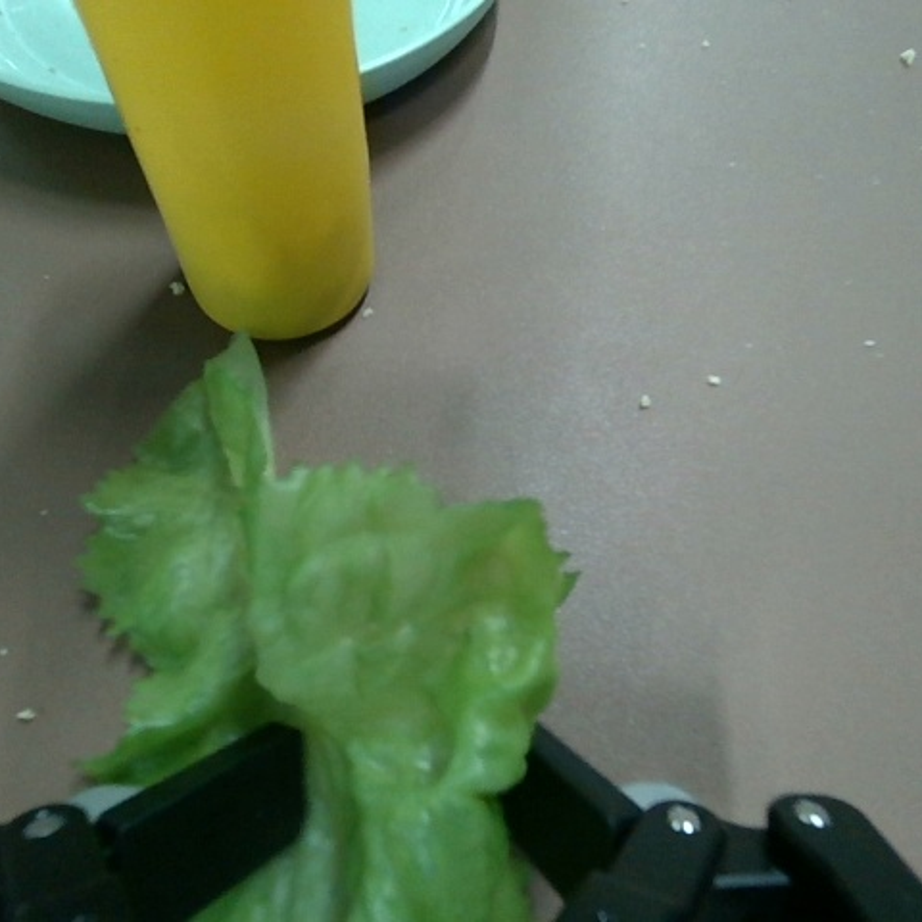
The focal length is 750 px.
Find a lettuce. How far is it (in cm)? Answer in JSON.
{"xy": [344, 606], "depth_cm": 11.5}
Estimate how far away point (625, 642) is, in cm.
15.3
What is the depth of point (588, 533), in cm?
16.4
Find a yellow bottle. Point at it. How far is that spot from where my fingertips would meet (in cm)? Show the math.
Where the fingertips would meet: pixel (409, 735), depth ≈ 16.4 cm
Yellow bottle: pixel (233, 91), depth ≈ 11.7 cm
Ahead = object depth - fingertip depth = 11.7 - 16.4 = -4.7 cm
Right of the fingertips ≈ -2.5 cm
Down from the fingertips ≈ -11.9 cm
Total distance = sqrt(ahead^2 + right^2 + down^2) = sqrt((-4.7)^2 + (-2.5)^2 + (-11.9)^2) = 13.0 cm
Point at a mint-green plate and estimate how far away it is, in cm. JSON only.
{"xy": [24, 48], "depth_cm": 19.8}
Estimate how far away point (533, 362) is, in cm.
18.2
